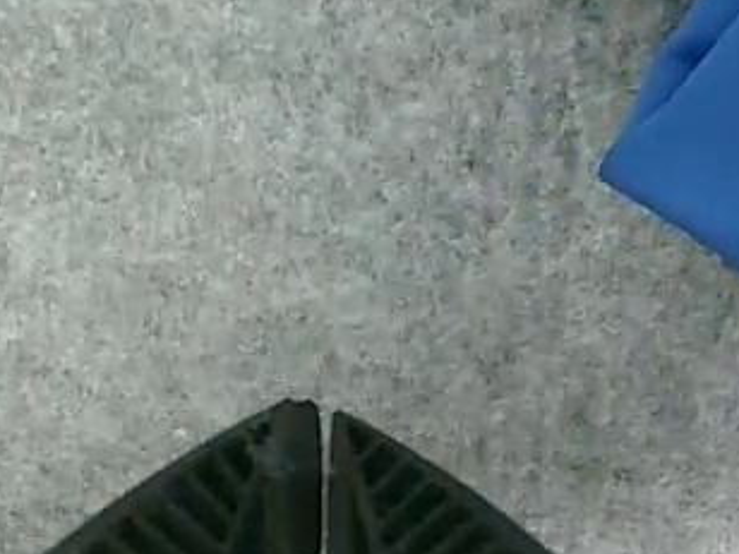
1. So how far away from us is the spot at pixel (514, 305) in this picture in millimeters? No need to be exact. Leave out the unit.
233
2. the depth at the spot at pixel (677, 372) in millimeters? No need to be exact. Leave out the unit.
237
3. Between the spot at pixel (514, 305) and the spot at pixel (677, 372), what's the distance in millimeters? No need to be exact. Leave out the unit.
40
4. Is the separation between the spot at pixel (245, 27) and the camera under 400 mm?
yes
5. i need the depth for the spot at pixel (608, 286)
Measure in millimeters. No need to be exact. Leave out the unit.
231
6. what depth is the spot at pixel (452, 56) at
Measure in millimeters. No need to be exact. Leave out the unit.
213
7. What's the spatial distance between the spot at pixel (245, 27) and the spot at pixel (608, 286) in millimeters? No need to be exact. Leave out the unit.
93
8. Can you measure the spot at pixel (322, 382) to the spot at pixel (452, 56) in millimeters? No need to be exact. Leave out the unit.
76
